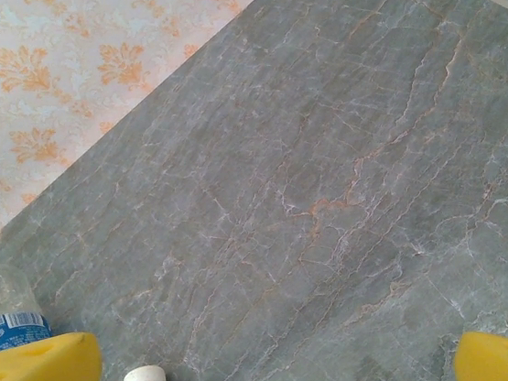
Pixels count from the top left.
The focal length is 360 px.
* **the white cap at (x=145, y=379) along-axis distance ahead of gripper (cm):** 11
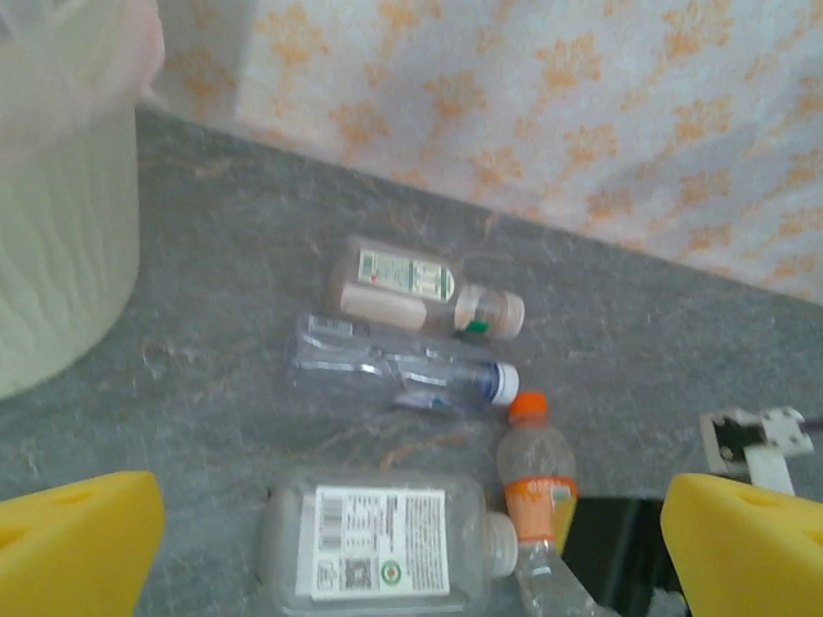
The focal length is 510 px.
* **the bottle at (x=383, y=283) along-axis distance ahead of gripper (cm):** 28
